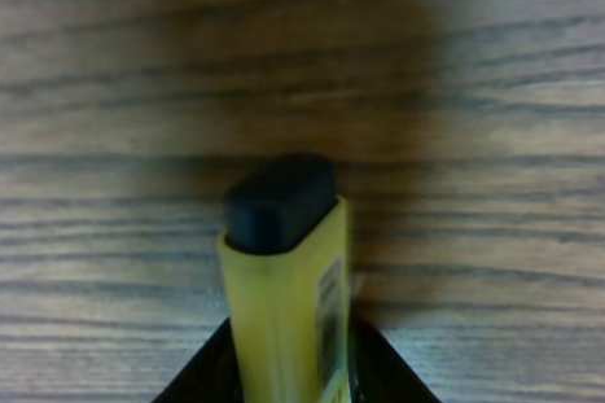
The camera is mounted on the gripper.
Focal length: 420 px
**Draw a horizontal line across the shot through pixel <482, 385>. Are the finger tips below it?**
no

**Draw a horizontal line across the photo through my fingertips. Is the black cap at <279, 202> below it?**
no

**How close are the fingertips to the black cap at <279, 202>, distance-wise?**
4.5 centimetres

